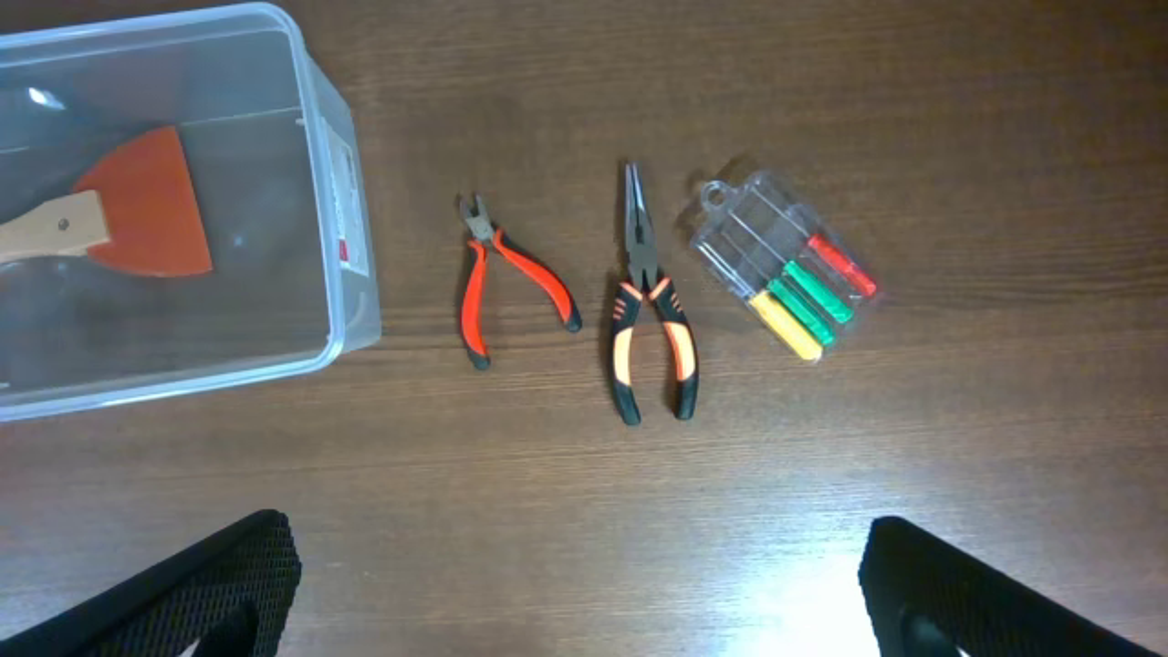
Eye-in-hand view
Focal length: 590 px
Could you tell me whether the screwdriver pack at <780, 261> would fit into a gap 1.4in wide? Answer yes or no. Answer: no
longest dimension the screwdriver pack at <780, 261>
(Unit: inches) Answer: 5.4
Let me know the depth of the pliers at <484, 230>. (Unit: inches) Answer: 15.1
